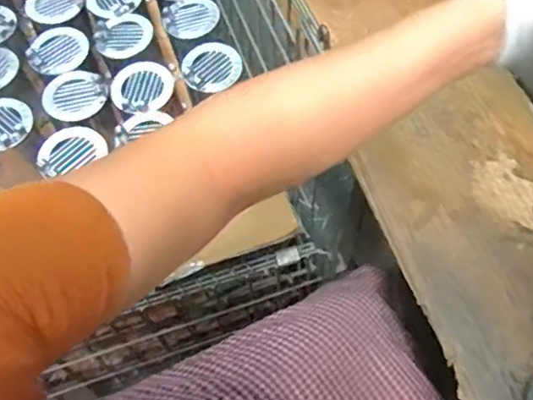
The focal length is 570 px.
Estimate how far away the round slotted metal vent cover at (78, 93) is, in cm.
81.3
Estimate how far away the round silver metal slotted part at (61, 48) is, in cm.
84.6
